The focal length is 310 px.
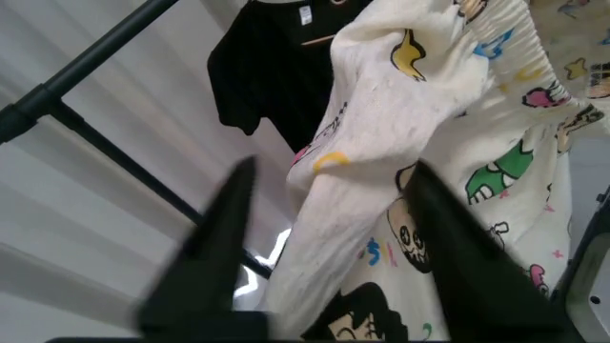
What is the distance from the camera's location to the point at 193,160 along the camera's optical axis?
1049mm

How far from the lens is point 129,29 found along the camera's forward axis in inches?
16.27

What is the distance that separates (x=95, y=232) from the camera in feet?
3.067

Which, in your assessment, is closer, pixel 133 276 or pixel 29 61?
pixel 29 61

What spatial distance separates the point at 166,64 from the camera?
0.865 m

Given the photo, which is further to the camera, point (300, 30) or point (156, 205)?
point (156, 205)

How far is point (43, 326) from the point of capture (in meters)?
0.954

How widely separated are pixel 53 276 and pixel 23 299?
9.0 centimetres

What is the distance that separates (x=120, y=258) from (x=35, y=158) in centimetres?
41.9

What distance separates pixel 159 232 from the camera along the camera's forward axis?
3.487ft

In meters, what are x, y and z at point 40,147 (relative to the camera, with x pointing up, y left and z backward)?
(0.065, 0.662, -0.766)

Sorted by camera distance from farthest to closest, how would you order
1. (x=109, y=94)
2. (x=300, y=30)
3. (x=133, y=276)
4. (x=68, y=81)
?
(x=133, y=276)
(x=109, y=94)
(x=300, y=30)
(x=68, y=81)

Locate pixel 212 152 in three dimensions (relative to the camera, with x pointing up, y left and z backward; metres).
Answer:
(0.070, 0.312, -1.067)

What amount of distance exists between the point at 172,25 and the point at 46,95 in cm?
55.6

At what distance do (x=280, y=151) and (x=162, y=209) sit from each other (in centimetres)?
47.8

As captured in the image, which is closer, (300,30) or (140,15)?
(140,15)

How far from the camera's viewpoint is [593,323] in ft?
0.987

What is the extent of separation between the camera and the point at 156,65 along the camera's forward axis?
0.853 meters

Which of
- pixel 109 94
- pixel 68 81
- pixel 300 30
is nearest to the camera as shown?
pixel 68 81

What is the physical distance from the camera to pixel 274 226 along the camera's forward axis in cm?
135.5

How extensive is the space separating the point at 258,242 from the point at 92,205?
2.146ft

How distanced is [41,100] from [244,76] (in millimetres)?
409

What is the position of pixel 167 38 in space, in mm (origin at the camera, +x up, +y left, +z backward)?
(371, 372, -841)
